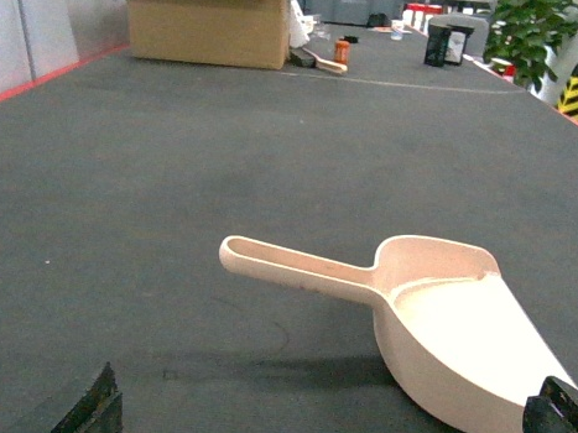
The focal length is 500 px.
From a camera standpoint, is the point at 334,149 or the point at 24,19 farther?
the point at 24,19

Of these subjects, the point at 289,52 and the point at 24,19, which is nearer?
the point at 24,19

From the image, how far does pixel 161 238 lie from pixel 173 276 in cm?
9.8

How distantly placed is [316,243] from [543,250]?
0.273 metres

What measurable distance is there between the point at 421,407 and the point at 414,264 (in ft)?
0.567

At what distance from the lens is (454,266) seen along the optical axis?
0.525 metres

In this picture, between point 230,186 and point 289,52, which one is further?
point 289,52

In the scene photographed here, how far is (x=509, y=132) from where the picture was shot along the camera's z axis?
1.067 m

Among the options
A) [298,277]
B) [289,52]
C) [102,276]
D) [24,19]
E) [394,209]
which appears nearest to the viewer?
[298,277]

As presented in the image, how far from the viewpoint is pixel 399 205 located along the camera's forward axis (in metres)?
0.726

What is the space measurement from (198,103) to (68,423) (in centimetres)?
121.3

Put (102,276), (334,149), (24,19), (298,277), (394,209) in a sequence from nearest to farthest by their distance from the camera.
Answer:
(298,277) < (102,276) < (394,209) < (334,149) < (24,19)

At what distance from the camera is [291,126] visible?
43.09 inches

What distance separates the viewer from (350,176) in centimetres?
83.3

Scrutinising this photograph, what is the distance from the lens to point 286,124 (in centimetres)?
111.4

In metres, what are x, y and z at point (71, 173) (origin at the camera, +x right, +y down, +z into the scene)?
(-0.348, -0.067, 0.810)

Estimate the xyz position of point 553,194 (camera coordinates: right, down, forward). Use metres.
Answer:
(0.409, -0.033, 0.773)

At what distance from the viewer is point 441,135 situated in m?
1.051

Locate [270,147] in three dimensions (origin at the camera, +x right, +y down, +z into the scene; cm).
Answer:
(-3.5, -12.8, 96.3)

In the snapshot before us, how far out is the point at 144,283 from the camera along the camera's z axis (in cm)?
50.6

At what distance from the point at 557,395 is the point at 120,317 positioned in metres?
0.419

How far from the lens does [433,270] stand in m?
0.516

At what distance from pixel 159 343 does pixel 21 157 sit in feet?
1.903
